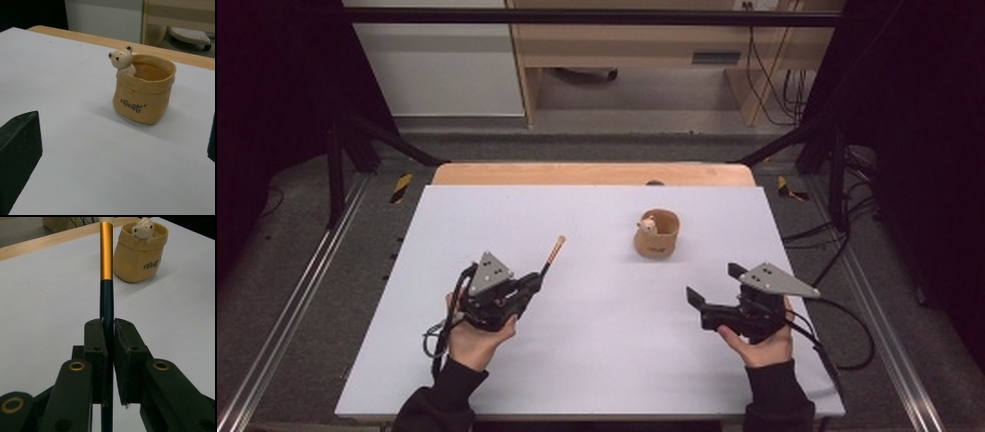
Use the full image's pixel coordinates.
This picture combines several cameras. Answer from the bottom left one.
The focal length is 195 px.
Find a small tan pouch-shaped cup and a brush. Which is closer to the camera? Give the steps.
Small tan pouch-shaped cup: pixel (140, 252), depth ≈ 29.6 cm
Brush: pixel (106, 257), depth ≈ 9.6 cm
Compare the depths: 9.6 < 29.6
Closer to the camera: brush
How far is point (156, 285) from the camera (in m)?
0.34
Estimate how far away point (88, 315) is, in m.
0.28
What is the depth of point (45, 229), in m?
1.87
